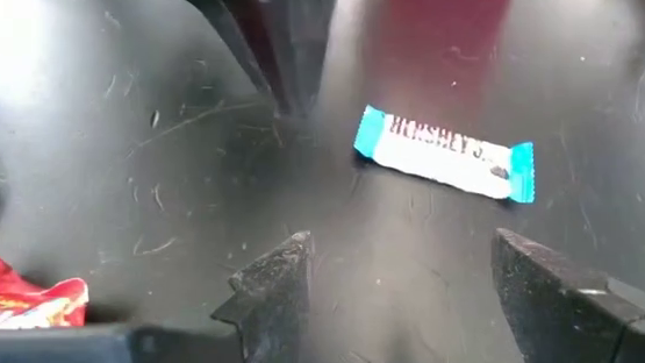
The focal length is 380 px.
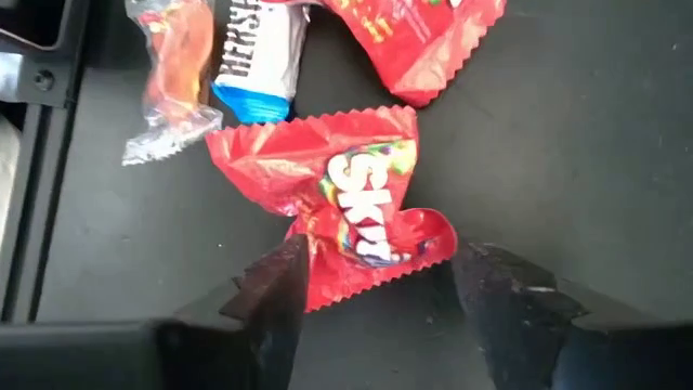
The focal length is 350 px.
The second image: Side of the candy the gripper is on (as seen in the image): right
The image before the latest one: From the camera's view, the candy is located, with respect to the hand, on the right.
